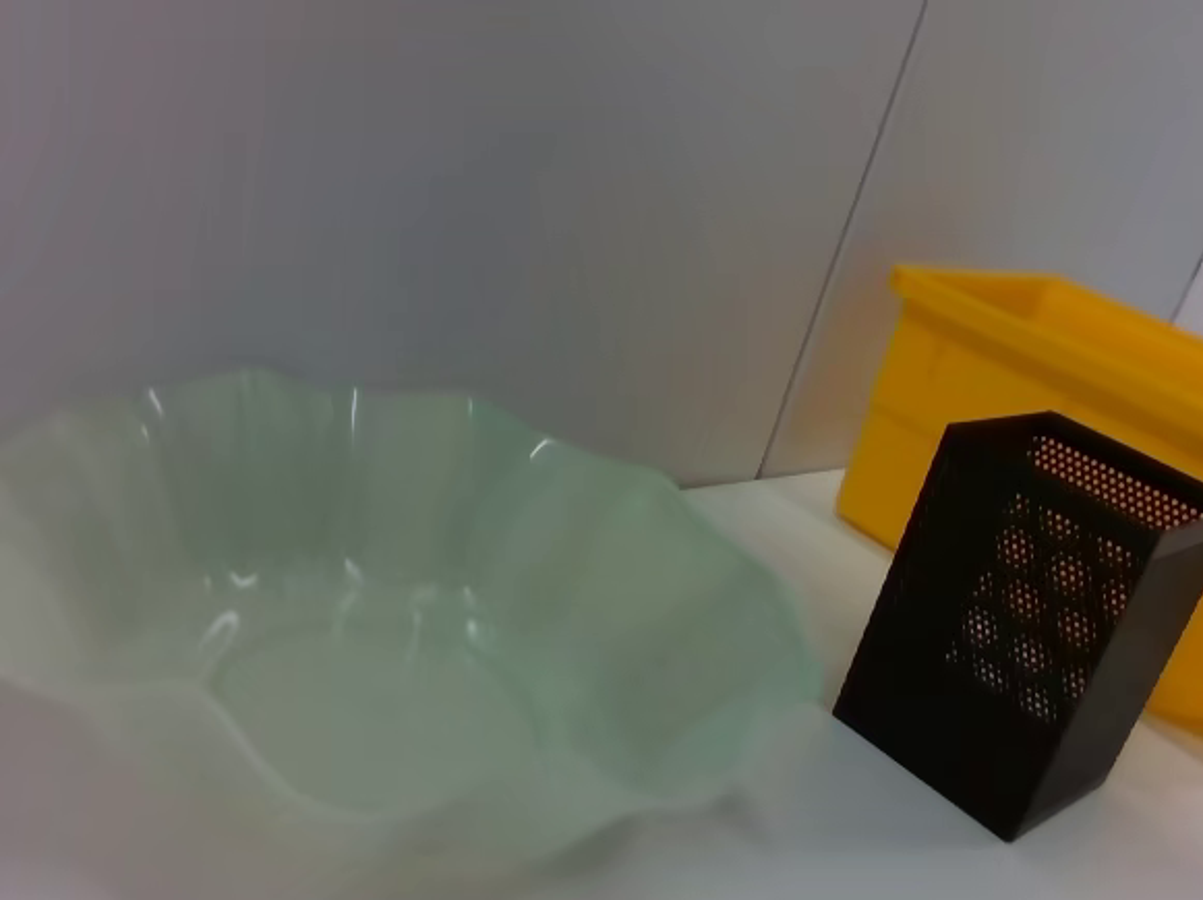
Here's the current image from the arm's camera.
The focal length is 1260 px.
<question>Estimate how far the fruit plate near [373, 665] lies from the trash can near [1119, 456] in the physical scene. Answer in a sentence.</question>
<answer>My estimate is 24.7cm.</answer>
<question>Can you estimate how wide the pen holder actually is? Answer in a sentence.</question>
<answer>That'd be about 9.4cm.</answer>
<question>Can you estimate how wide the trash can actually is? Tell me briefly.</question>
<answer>Maybe 9.4cm.</answer>
